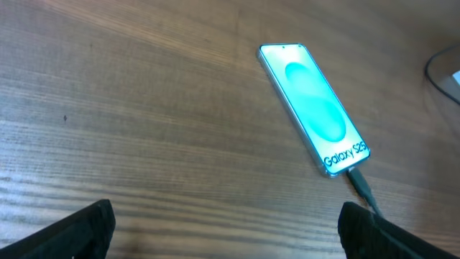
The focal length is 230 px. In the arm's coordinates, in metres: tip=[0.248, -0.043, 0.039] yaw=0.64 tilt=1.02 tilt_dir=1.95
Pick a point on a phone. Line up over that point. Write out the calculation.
Phone: pixel (329, 134)
Going straight down, the gripper lands at: (192, 228)
Offset right in the picture ~ 0.123 m
Offset up in the picture ~ 0.088 m
Picture right, in the arm's axes = (cos(yaw), sin(yaw)) = (cos(0.64), sin(0.64)) = (0.802, 0.597)
Picture up, in the arm's axes = (-sin(yaw), cos(yaw)) = (-0.597, 0.802)
Move = offset right * picture right + offset up * picture up = 0.123 * (0.802, 0.597) + 0.088 * (-0.597, 0.802) = (0.046, 0.144) m
New position = tip + move = (0.248, -0.043) + (0.046, 0.144) = (0.294, 0.101) m
Distance to move = sqrt(0.046**2 + 0.144**2) = 0.151 m
Lined up before moving (within 0.02 m)? 0.151 >= 0.02, so no
